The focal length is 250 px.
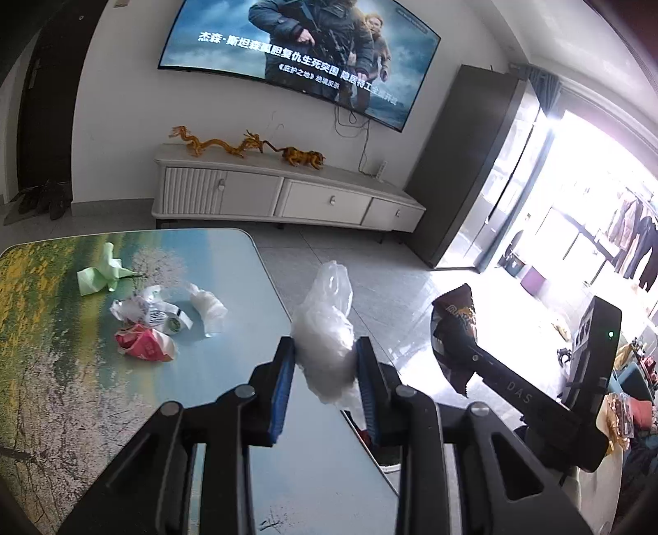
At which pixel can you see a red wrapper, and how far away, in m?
(144, 344), 0.209 m

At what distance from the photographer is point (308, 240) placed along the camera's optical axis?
1.515 m

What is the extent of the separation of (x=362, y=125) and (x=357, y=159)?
0.255 meters

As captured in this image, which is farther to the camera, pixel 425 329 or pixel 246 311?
pixel 425 329

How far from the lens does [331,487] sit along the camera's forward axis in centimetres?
18.8

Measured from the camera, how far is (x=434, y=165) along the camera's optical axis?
1744mm

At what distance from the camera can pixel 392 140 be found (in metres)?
1.624

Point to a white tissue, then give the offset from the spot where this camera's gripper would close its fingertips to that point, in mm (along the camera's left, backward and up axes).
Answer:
(208,307), offset (144, -154, -2)

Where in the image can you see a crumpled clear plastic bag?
(325, 329)

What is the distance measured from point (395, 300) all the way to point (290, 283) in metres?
0.592

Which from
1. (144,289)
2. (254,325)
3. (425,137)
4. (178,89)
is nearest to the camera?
(144,289)

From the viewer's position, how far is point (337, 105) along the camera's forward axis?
1.220m

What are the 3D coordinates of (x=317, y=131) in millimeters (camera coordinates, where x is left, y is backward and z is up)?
(51, -1343, 880)

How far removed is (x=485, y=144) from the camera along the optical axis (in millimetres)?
1342

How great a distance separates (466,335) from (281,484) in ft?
0.724

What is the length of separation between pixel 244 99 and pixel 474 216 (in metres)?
1.733

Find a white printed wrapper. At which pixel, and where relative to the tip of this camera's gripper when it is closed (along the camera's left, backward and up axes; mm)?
[150,311], offset (189, -93, -2)

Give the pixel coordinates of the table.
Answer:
[62,395]

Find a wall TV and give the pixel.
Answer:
[304, 54]

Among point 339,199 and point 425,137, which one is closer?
point 339,199

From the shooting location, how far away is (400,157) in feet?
5.813

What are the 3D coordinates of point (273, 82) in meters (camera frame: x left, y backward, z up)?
(0.260, -0.969, 0.973)

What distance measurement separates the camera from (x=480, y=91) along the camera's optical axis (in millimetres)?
1242
